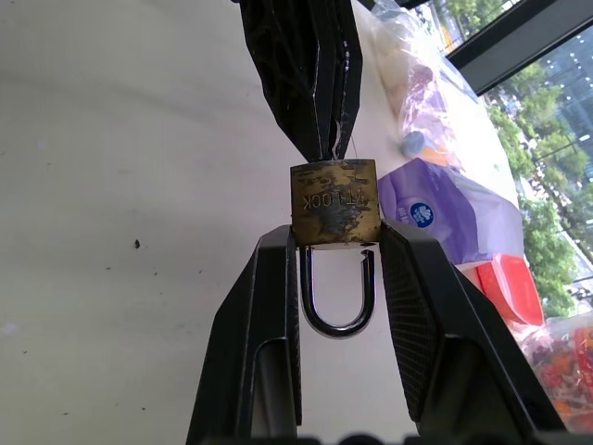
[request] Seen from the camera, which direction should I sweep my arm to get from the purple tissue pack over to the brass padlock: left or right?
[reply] Left
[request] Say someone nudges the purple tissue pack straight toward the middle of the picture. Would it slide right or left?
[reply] Left
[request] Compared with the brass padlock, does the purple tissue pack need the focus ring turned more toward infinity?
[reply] Yes
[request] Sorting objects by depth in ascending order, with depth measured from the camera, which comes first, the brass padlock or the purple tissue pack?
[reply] The brass padlock
